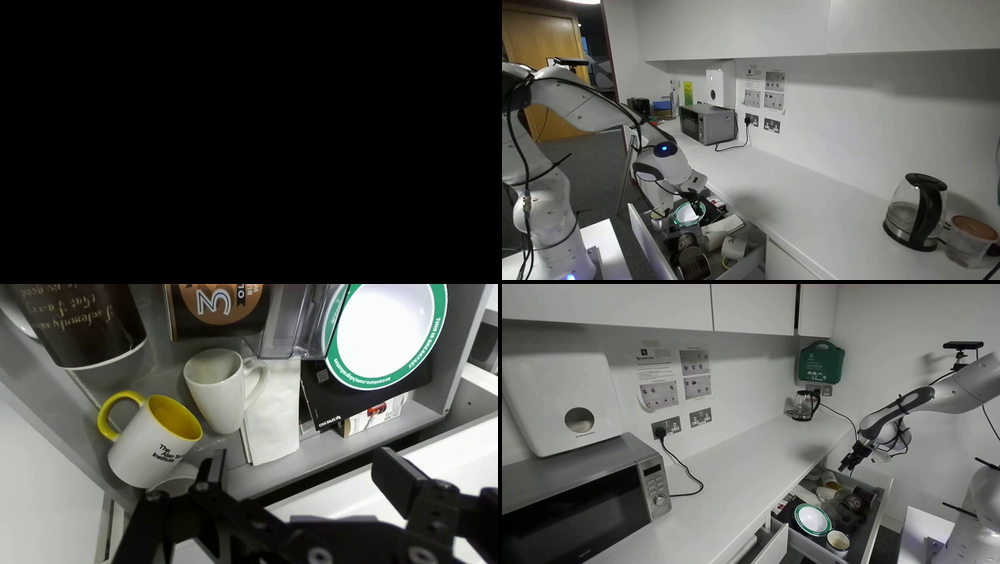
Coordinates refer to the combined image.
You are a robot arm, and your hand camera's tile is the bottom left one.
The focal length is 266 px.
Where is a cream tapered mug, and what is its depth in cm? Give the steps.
Location: (219, 400)
Opposite edges: (201, 414), (239, 354)
Span in pixels = √((239 − 201)² + (414 − 354)²) = 71 px
Actual span ≈ 8.7 cm
Depth = focal length × actual span / span in pixels = 266 × 8.7 / 71 = 32.6 cm
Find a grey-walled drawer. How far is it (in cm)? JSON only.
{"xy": [460, 357], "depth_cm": 38.6}
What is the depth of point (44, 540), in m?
0.371
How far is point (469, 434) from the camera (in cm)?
32.2
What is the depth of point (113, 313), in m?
0.219
